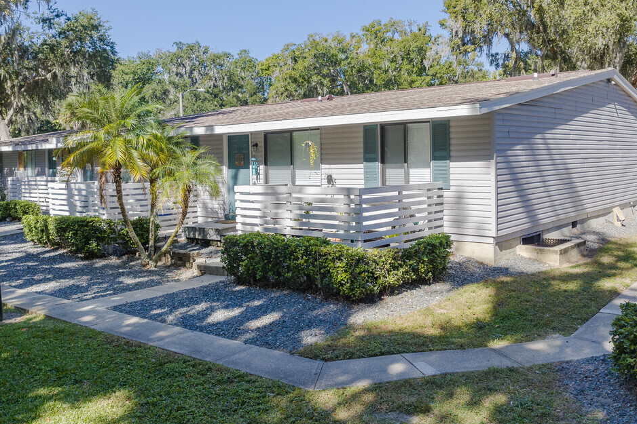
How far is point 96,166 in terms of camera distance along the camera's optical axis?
15.8 metres

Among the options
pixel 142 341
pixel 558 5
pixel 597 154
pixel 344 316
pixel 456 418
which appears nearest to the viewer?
pixel 456 418

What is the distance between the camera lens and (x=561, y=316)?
21.5ft

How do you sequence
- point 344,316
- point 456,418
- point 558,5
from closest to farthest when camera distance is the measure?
point 456,418 → point 344,316 → point 558,5

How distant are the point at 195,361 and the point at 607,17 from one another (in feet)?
73.9

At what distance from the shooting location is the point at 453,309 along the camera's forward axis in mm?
6939

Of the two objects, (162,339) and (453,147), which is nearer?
(162,339)

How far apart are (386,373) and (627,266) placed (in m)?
6.58

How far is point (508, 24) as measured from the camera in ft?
80.1

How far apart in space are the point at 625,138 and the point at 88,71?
81.3 feet

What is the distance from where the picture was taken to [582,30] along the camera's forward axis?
72.8 feet

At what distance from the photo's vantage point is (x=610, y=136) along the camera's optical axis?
1422 centimetres

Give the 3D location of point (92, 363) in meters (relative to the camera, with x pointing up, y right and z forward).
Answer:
(-1.41, -2.12, 4.89)

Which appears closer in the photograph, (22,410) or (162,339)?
(22,410)

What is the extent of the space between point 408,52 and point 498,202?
96.0ft

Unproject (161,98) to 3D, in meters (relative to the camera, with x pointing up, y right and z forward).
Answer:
(11.17, -15.40, 50.96)

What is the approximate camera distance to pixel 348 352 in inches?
210

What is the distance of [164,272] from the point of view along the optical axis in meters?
9.43

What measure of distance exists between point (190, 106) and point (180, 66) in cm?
932

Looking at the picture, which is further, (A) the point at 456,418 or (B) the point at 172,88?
(B) the point at 172,88

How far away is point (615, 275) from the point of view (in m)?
8.78

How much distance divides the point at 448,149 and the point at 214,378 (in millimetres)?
6704

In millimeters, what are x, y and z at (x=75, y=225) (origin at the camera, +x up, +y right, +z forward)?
(-281, -5044, 10752)
